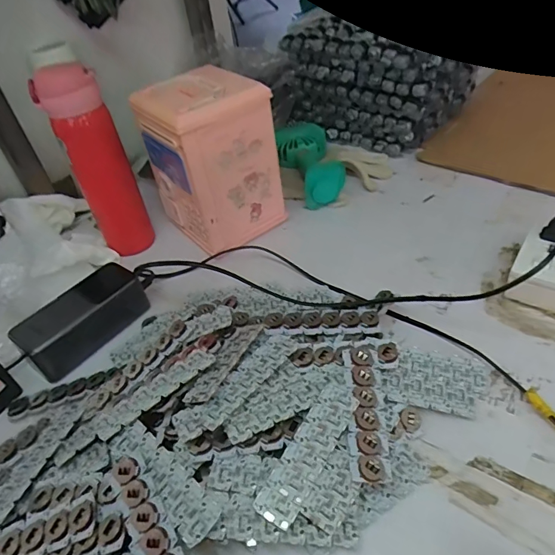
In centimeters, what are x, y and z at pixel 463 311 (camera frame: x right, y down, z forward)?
(19.1, 3.5, 46.2)

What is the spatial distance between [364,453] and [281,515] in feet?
0.242

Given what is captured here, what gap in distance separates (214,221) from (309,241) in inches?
4.72

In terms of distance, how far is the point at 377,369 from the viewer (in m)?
0.380

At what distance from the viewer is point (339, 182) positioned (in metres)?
0.614

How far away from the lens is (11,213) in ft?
2.058

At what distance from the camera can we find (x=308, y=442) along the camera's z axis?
1.101ft

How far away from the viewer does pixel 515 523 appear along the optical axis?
0.310 metres

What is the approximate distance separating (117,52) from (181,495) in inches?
27.24

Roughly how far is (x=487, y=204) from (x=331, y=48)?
32.7 cm

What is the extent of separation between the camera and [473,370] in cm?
40.0

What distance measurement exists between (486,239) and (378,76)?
0.961ft

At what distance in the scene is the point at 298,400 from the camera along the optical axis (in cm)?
36.3

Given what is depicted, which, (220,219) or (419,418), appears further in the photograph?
(220,219)

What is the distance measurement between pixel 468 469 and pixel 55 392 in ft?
1.231

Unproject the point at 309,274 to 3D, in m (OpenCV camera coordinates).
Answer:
(0.036, -0.003, 0.513)

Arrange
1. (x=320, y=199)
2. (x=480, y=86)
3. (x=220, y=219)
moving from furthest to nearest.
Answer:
(x=480, y=86) > (x=320, y=199) > (x=220, y=219)

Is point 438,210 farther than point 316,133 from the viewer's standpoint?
No

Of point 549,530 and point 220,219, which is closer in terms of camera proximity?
point 549,530

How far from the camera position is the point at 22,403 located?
1.414 ft

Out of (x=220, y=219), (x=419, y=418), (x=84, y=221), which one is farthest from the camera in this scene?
(x=84, y=221)

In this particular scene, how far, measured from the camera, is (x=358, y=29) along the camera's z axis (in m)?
0.700

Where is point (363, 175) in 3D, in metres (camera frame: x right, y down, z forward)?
(0.120, -0.143, 0.631)
